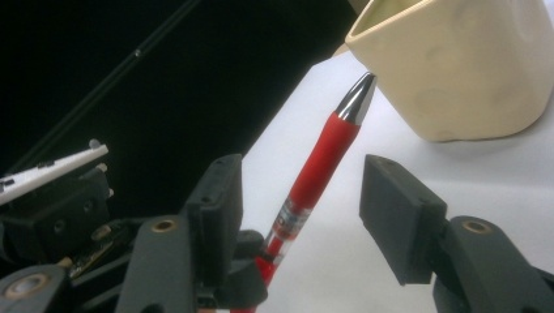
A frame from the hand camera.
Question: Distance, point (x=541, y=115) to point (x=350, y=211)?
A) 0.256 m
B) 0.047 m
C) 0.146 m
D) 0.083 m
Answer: C) 0.146 m

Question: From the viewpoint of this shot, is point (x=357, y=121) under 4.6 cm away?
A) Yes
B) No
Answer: B) No

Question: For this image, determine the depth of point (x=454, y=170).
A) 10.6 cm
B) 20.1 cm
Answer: B) 20.1 cm

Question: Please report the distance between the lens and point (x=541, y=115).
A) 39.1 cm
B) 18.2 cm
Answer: B) 18.2 cm

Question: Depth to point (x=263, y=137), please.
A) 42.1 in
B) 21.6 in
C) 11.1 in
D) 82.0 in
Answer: B) 21.6 in

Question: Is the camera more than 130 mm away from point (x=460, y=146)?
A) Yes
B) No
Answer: A) Yes

